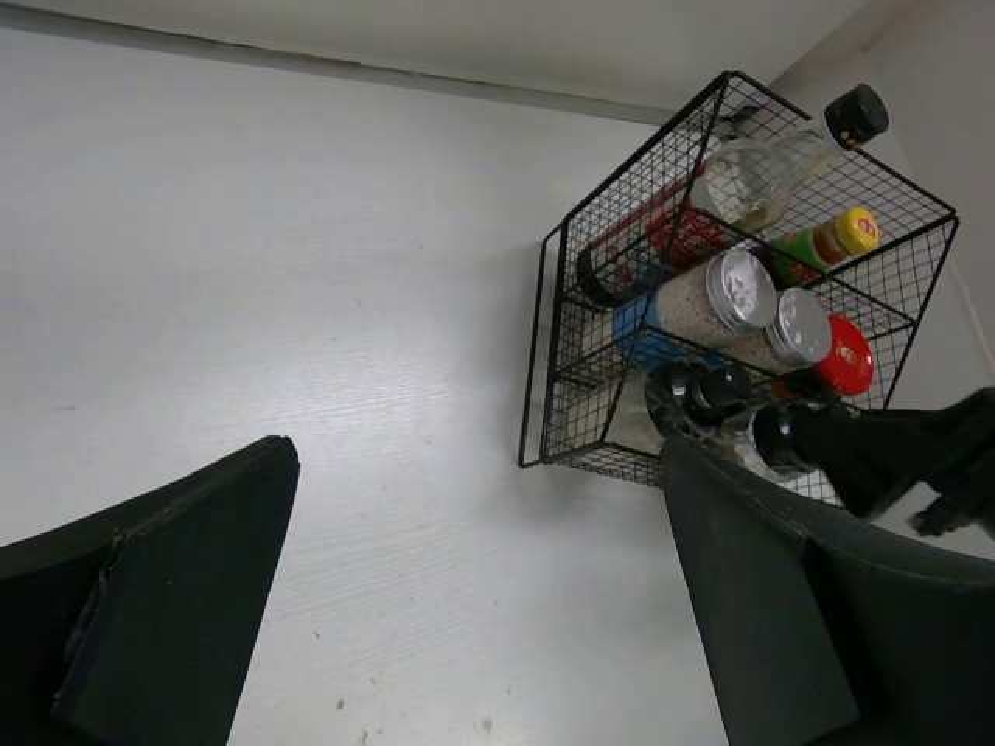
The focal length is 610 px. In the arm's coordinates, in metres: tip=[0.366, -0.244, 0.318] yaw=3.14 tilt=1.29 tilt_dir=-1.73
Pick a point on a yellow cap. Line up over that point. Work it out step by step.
Yellow cap: at (858, 233)
Where the gripper would land: (284, 551)
Gap right in the picture ≈ 0.323 m
Gap up in the picture ≈ 0.205 m
Picture right, in the arm's axes = (cos(yaw), sin(yaw)) = (cos(3.14), sin(3.14)) = (-1.000, 0.002)
Picture up, in the arm's axes = (-sin(yaw), cos(yaw)) = (-0.002, -1.000)
Move = gap right · picture right + gap up · picture up = 0.323 · (-1.000, 0.002) + 0.205 · (-0.002, -1.000) = (-0.323, -0.204) m
New position = tip + move = (0.366, -0.244) + (-0.323, -0.204) = (0.043, -0.448) m
Distance to move = √((-0.323)² + (-0.204)²) = 0.382 m
Lined up to begin with (within 0.02 m)? 0.382 ≥ 0.02, so no
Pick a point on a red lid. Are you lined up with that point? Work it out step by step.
Red lid: at (844, 372)
Where the gripper would land: (284, 551)
Gap right in the picture ≈ 0.363 m
Gap up in the picture ≈ 0.128 m
Picture right, in the arm's axes = (cos(yaw), sin(yaw)) = (cos(3.14), sin(3.14)) = (-1.000, 0.002)
Picture up, in the arm's axes = (-sin(yaw), cos(yaw)) = (-0.002, -1.000)
Move = gap right · picture right + gap up · picture up = 0.363 · (-1.000, 0.002) + 0.128 · (-0.002, -1.000) = (-0.363, -0.127) m
New position = tip + move = (0.366, -0.244) + (-0.363, -0.127) = (0.003, -0.371) m
Distance to move = √((-0.363)² + (-0.127)²) = 0.385 m
Lined up (within 0.02 m)? 0.385 ≥ 0.02, so no
